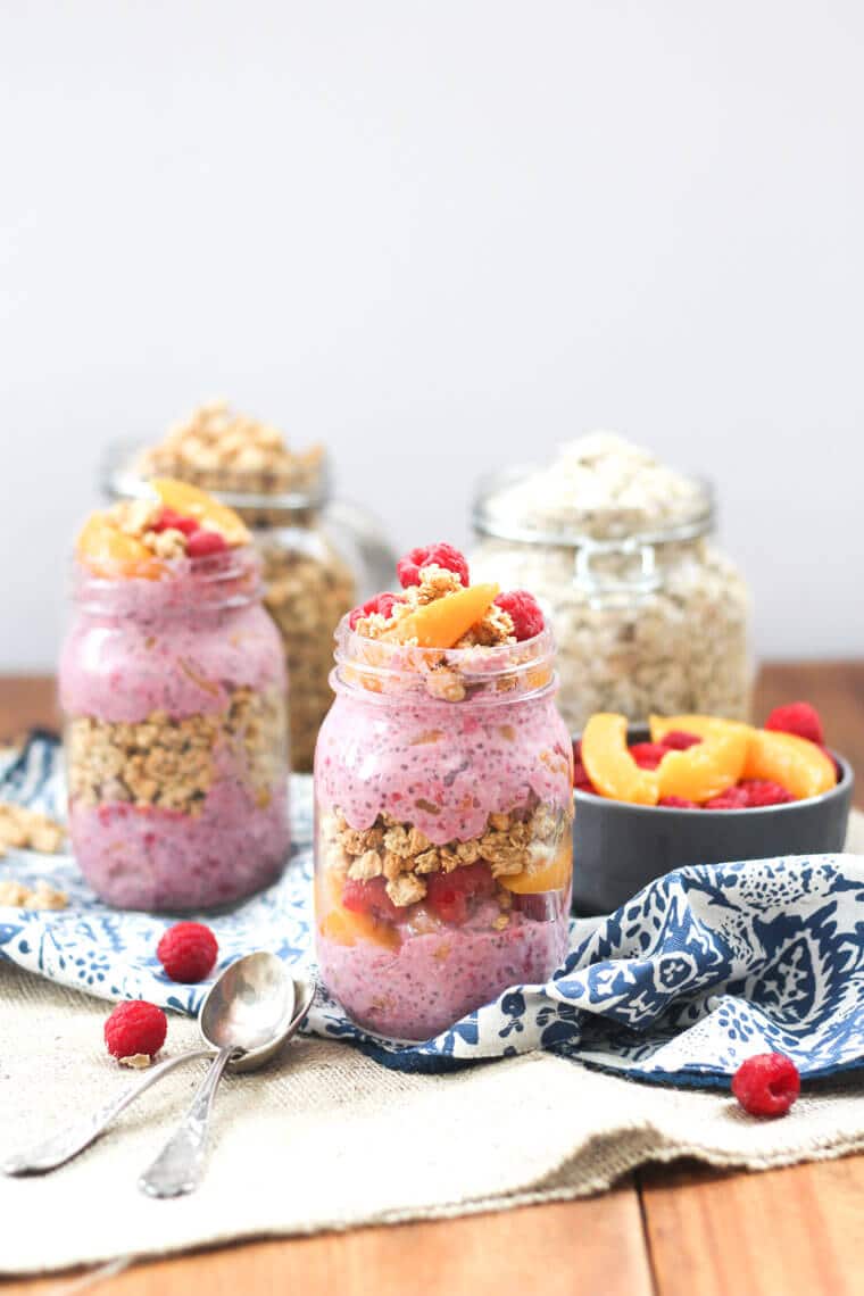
The physical width of the metal clasp on jar at column 612, row 583 comes out to 34mm.
In reality, the peach slice at column 445, row 617 is 15mm wide.
The silver spoon at column 230, row 1030 appears at a camera distance of 791mm.
